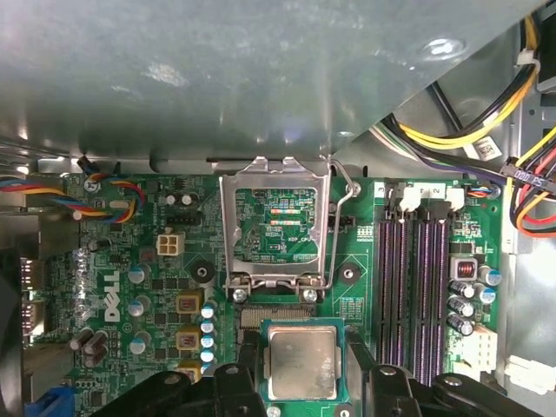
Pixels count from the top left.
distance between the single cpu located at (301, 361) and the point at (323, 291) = 1.5 inches.
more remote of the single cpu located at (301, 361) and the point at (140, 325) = The point at (140, 325).
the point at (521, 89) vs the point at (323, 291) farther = The point at (323, 291).
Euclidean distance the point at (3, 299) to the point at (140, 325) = 2.7 inches.
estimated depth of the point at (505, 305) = 7.4 inches.
